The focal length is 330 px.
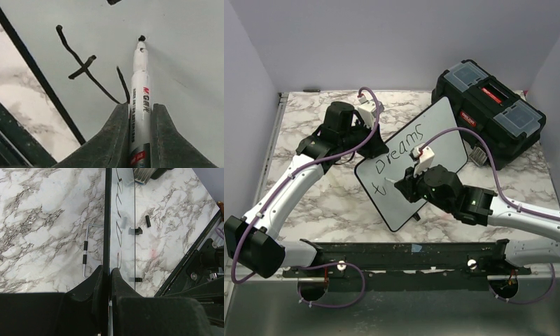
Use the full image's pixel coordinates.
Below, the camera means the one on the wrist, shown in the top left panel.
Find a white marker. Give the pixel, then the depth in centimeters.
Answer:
(139, 93), 14.9 centimeters

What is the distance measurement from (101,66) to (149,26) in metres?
0.04

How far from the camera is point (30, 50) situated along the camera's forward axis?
208 millimetres

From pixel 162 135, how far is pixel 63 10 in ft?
0.36

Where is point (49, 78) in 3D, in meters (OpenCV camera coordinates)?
(-0.040, -0.004, 0.222)

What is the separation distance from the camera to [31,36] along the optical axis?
7.93 inches

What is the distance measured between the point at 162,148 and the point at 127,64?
0.11m

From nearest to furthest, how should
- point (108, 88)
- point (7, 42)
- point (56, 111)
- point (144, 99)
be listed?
point (144, 99), point (108, 88), point (56, 111), point (7, 42)

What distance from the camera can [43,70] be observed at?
8.60 inches

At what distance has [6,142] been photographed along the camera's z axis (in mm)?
443

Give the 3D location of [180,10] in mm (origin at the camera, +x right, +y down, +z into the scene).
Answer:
(37, -40, 173)

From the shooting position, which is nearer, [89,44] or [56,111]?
[89,44]

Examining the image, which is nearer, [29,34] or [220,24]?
[220,24]

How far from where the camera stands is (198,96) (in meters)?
0.21

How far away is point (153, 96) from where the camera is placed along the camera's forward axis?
216mm

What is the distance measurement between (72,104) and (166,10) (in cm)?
9.9

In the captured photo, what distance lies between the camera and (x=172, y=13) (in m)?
0.17

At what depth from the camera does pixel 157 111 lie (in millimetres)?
133
